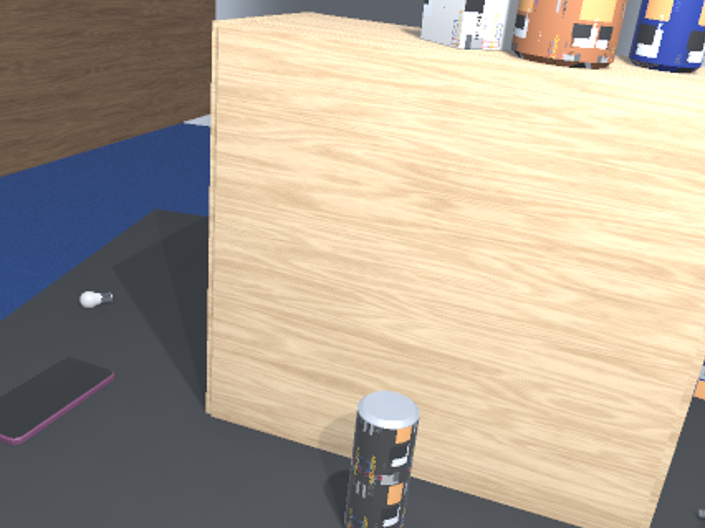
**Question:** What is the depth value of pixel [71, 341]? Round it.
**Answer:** 92 centimeters

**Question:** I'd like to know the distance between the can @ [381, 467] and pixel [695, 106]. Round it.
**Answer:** 37 centimeters

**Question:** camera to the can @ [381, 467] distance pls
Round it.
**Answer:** 61 centimeters

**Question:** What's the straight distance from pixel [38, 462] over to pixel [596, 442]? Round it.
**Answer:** 53 centimeters

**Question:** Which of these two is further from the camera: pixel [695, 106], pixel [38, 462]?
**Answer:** pixel [38, 462]

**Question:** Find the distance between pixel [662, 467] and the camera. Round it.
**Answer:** 65 centimeters

